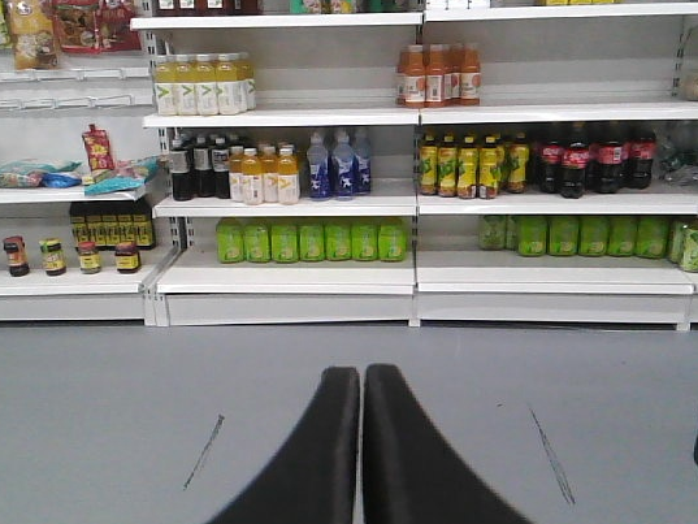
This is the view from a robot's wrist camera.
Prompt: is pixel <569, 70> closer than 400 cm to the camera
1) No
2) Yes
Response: 2) Yes

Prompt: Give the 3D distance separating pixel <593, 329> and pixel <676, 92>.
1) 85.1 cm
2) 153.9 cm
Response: 1) 85.1 cm

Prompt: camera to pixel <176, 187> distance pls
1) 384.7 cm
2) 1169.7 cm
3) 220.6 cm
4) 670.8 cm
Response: 3) 220.6 cm

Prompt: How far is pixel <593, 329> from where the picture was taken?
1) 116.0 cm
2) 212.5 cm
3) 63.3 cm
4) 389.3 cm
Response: 2) 212.5 cm

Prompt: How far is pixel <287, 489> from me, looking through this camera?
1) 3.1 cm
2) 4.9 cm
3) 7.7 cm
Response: 3) 7.7 cm

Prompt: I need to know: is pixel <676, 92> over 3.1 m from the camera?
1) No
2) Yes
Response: 1) No

